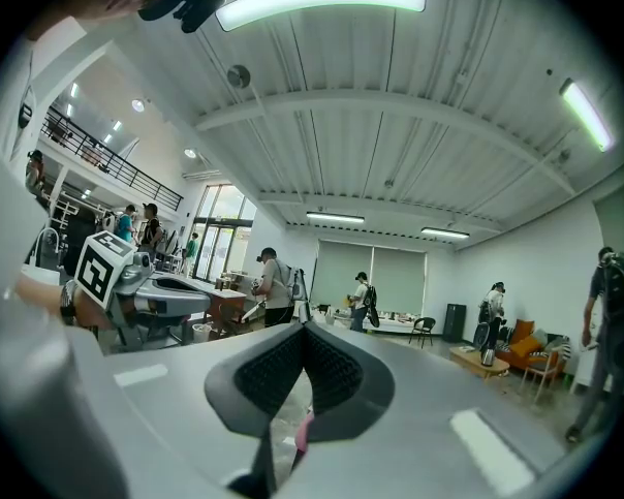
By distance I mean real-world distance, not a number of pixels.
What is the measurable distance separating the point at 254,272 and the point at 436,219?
5.343 m

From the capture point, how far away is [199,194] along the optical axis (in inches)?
260.45

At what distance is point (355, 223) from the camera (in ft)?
14.268

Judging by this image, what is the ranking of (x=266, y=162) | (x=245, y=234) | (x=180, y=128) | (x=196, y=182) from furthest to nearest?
(x=196, y=182) > (x=245, y=234) > (x=266, y=162) > (x=180, y=128)

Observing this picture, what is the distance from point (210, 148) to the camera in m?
1.730

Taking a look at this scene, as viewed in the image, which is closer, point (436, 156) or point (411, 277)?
point (436, 156)

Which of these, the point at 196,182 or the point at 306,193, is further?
the point at 196,182

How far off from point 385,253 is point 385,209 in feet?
7.826

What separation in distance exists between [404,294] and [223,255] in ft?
22.244

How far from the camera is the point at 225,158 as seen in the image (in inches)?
81.88

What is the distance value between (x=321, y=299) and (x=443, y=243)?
173.80 inches

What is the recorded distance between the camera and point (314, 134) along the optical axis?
5.540 ft

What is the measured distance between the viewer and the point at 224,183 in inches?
260.40

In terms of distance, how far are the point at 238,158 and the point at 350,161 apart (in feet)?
6.051

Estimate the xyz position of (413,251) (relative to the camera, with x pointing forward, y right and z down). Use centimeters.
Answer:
(461.1, 330.6, 6.8)

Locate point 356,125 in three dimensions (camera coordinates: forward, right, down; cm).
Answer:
(145.0, 51.3, -138.2)

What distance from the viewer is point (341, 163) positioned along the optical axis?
2120mm

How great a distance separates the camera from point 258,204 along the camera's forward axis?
3480mm

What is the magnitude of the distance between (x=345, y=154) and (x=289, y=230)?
3668 mm

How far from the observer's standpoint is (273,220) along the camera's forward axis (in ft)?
14.703

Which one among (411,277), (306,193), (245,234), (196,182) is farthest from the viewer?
(196,182)

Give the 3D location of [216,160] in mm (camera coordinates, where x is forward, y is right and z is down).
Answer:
(1971, -1453, -1368)

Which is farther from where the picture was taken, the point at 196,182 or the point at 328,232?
the point at 196,182
